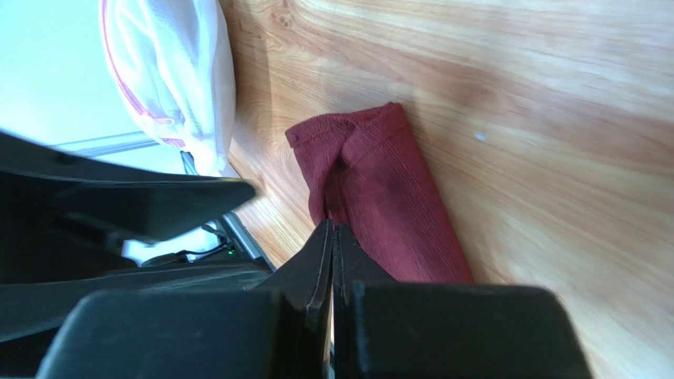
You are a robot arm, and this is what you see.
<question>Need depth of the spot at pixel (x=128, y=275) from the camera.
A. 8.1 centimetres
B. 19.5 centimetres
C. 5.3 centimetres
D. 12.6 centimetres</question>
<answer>D</answer>
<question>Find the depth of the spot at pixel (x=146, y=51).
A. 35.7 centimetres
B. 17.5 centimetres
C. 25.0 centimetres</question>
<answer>C</answer>
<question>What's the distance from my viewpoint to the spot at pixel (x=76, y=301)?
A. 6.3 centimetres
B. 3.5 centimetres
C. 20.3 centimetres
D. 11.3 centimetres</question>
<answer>D</answer>
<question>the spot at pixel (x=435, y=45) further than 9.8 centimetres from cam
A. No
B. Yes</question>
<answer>B</answer>
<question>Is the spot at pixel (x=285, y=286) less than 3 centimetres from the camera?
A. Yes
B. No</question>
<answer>B</answer>
